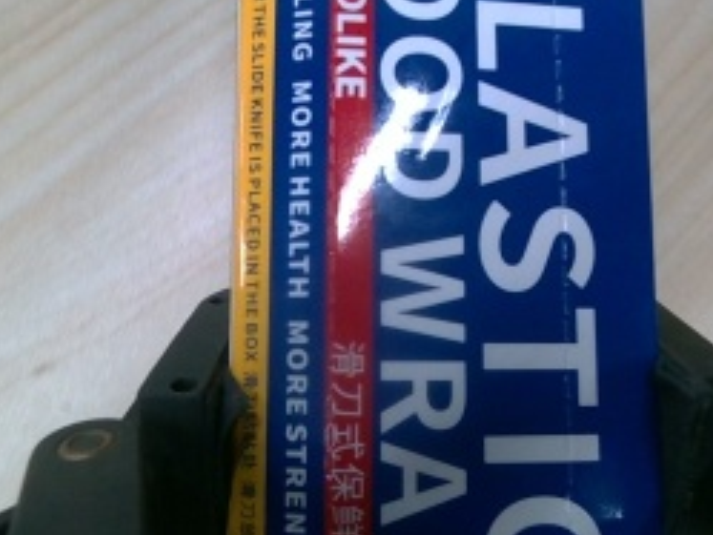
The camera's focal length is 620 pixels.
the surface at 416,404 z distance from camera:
7.8 centimetres
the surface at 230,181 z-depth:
12.9 centimetres
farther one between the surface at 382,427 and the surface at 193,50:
the surface at 193,50
